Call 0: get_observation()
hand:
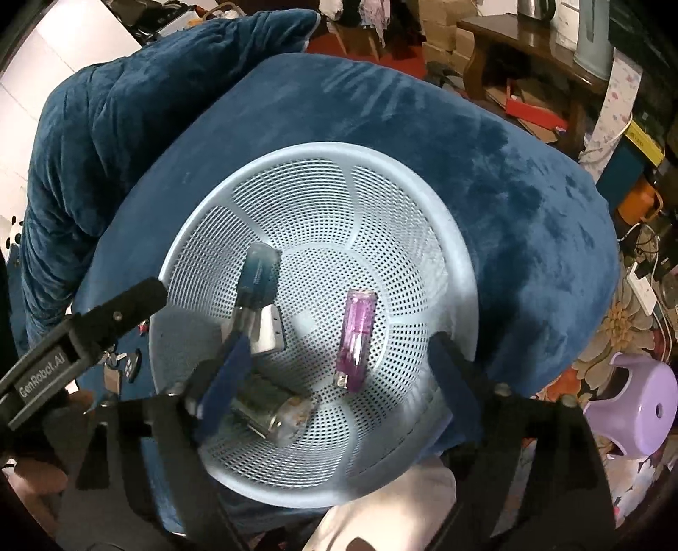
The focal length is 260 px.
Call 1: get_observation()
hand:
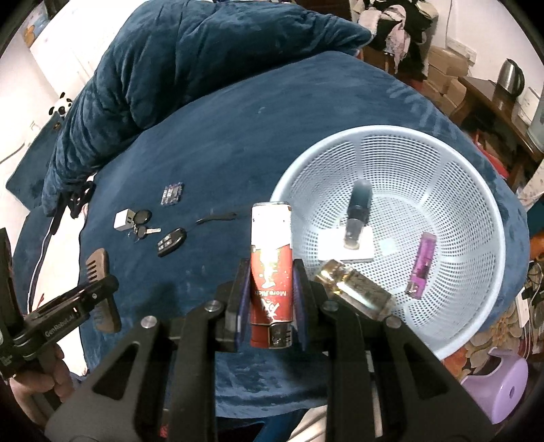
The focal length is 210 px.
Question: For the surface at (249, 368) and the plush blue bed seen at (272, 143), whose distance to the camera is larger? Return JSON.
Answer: {"result": "plush blue bed seen at (272, 143)"}

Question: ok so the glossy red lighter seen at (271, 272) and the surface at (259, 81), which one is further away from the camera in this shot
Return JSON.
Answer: {"result": "surface at (259, 81)"}

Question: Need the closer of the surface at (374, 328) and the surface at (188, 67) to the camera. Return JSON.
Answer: {"result": "surface at (374, 328)"}

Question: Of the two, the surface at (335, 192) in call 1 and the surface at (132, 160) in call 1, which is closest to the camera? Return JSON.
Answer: {"result": "surface at (335, 192) in call 1"}

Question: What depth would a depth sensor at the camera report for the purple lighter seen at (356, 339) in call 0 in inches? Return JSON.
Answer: {"result_in": 7.5}

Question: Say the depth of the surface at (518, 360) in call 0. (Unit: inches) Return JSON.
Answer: {"result_in": 6.0}

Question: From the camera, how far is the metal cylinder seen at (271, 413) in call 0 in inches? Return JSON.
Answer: {"result_in": 6.2}

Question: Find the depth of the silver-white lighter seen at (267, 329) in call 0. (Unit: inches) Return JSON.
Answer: {"result_in": 8.4}

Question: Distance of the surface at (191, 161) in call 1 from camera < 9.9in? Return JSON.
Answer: {"result": false}

